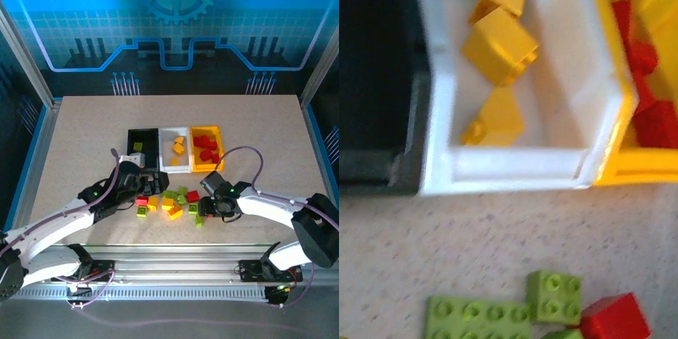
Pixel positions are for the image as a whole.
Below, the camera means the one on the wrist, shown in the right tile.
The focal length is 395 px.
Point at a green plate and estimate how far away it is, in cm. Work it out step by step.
Position in the image: (478, 325)
Opposite edges: (425, 323), (529, 330)
Span in pixels = √((529 − 425)² + (330 − 323)²) = 104 px
Physical span ≈ 6.4 cm
Depth = focal length × physical span ÷ span in pixels = 395 × 6.4 ÷ 104 = 24.3 cm
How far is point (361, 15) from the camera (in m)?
0.26
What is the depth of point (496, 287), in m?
0.25
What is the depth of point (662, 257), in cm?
33.7
